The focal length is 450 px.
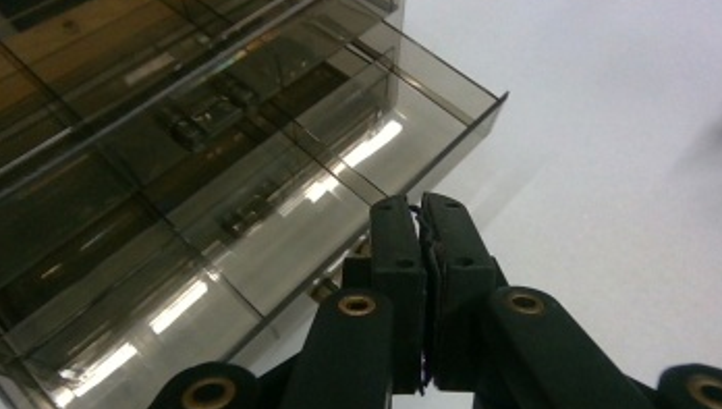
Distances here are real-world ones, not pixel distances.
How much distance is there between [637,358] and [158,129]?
0.760 feet

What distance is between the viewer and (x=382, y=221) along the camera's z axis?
0.325 ft

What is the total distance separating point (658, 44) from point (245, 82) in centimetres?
31.0

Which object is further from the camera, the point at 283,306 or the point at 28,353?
the point at 28,353

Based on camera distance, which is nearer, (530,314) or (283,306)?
(530,314)

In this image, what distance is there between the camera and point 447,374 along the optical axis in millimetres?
82

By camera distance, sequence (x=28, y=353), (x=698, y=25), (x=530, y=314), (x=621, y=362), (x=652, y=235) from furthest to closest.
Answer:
1. (x=698, y=25)
2. (x=652, y=235)
3. (x=621, y=362)
4. (x=28, y=353)
5. (x=530, y=314)

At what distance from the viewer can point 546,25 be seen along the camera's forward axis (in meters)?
0.34

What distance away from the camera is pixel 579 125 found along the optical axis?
28.5 cm

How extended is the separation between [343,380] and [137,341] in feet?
0.62

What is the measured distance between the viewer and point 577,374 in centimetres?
5.7

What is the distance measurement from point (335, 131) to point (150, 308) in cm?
13.2

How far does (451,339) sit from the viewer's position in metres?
0.08

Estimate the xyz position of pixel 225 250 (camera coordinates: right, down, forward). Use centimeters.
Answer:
(-7.1, 2.4, 23.6)

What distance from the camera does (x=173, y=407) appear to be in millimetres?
56

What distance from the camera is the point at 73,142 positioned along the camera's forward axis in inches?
5.54

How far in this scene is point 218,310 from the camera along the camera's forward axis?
0.22 metres

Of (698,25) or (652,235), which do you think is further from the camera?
(698,25)

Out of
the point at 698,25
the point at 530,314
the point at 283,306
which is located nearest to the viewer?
the point at 530,314

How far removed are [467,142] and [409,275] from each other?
0.14 meters

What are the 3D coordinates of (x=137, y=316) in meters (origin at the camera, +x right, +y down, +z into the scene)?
(-0.108, 0.054, 0.217)

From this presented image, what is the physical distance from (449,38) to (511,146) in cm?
10.3

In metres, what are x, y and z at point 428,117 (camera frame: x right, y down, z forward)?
(0.043, -0.055, 0.287)
